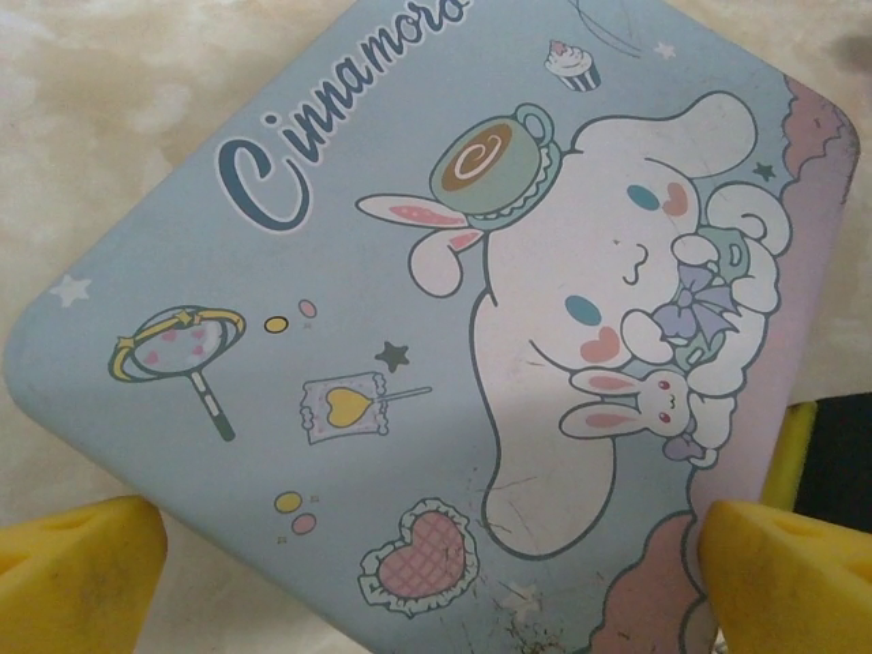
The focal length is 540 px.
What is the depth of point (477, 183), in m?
0.119
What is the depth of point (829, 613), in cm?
6.4
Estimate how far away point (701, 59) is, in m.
0.144
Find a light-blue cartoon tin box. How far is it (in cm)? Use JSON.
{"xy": [446, 339], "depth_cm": 10.3}
